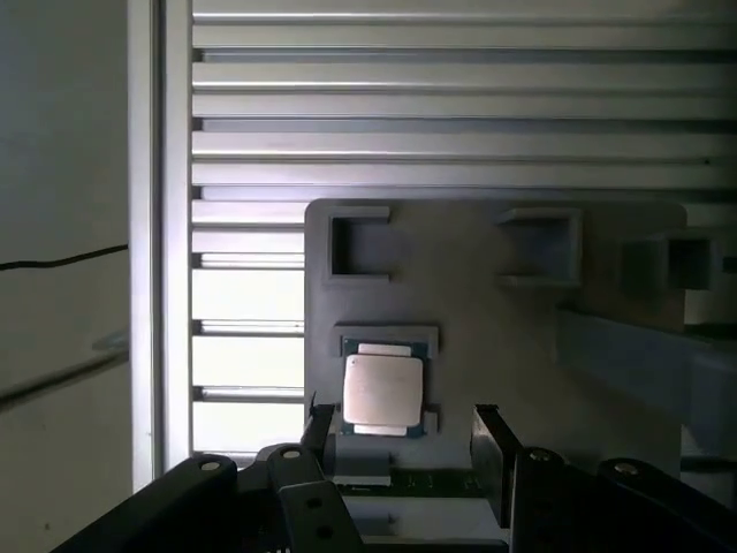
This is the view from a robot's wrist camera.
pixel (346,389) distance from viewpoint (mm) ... 246
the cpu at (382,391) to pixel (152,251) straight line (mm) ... 157
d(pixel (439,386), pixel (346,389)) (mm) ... 55
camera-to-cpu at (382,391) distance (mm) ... 245
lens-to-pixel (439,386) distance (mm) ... 261
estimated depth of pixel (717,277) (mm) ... 219
